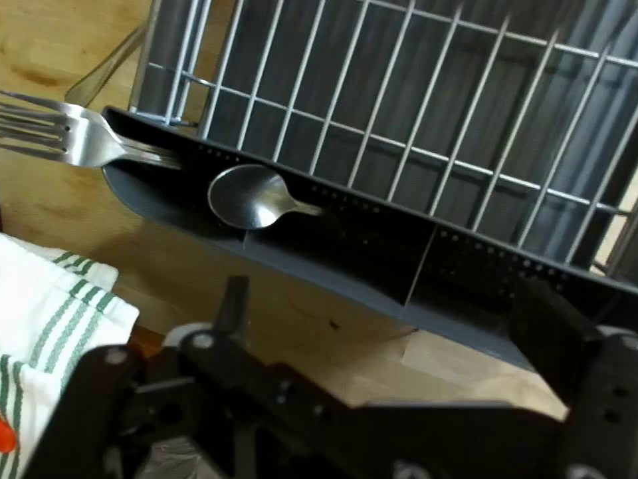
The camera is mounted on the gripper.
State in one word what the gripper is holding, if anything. Nothing
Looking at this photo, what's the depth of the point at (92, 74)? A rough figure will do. About 452 mm
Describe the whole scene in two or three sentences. A metal wire dish rack with a dark cutlery holder along its edge sits on a wooden surface, and the holder has a fork and a spoon in it. A white cloth with green stripes lies at the left. Black gripper parts are visible along the bottom of the view.
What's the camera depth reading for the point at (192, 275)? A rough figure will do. About 459 mm
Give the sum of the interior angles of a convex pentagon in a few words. 540 degrees
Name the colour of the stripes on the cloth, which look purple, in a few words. They're green, not purple.
